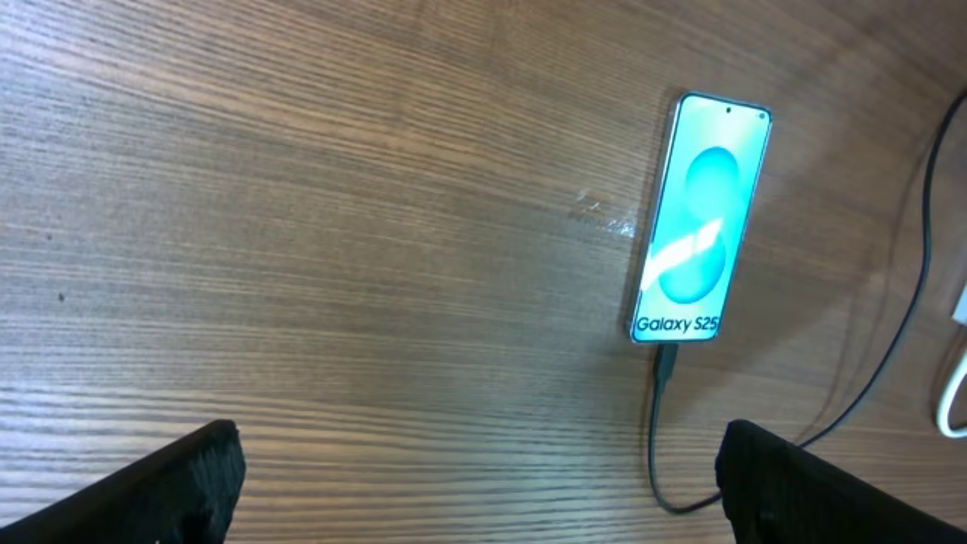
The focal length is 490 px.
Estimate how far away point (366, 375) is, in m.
0.24
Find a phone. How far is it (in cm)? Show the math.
Location: (719, 126)
Edges: (671, 340), (726, 99)
Size in the image = √((726 − 671)² + (340 − 99)²) = 247 px
Actual size ≈ 14.3 cm
Distance = focal length × actual size / size in the image = 490 × 14.3 / 247 = 28.4 cm
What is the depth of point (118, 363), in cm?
20.3
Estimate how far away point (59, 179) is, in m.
0.18
